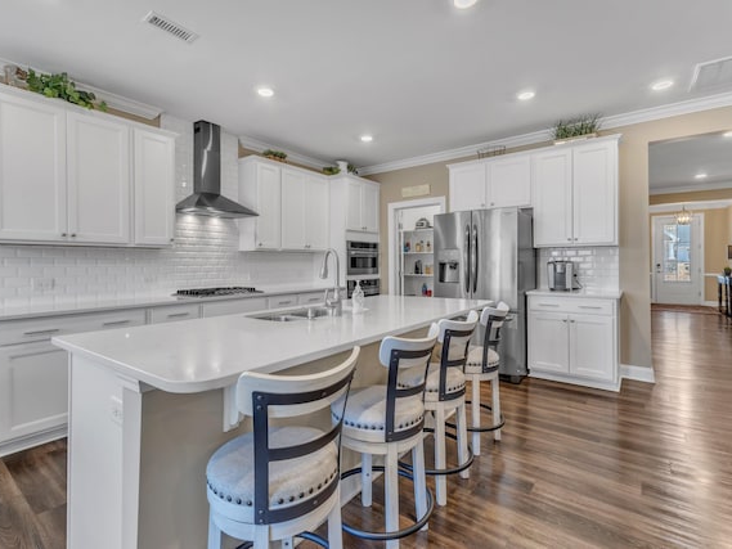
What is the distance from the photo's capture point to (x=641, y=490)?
86.0 inches

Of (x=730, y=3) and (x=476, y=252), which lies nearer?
(x=730, y=3)

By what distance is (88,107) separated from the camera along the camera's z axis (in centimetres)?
307

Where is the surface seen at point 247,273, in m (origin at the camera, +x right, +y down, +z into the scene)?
(-1.50, -0.02, 4.83)

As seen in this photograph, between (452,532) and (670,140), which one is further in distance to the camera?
(670,140)

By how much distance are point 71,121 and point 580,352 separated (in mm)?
4989

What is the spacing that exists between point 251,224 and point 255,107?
1.34m

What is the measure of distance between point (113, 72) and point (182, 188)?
50.0 inches

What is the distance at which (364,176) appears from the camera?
20.7 ft

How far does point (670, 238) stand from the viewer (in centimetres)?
1029

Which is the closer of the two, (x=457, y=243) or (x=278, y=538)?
(x=278, y=538)

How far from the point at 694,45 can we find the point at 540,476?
3.17m

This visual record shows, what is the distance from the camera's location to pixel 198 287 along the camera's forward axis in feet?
14.0

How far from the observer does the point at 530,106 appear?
12.8 ft

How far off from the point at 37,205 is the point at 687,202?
37.3 ft

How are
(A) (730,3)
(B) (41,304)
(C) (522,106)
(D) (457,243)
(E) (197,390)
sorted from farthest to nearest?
(D) (457,243) > (C) (522,106) > (B) (41,304) > (A) (730,3) > (E) (197,390)

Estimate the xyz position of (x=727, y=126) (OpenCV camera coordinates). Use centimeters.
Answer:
(340, -140, 379)

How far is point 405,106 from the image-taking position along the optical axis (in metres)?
3.85

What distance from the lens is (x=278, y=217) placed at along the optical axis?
189 inches

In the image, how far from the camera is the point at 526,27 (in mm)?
2608

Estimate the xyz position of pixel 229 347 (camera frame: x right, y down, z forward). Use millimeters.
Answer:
(-535, 286, 1494)

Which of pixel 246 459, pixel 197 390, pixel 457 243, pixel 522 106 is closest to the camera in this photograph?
pixel 197 390

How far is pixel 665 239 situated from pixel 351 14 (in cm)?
1115
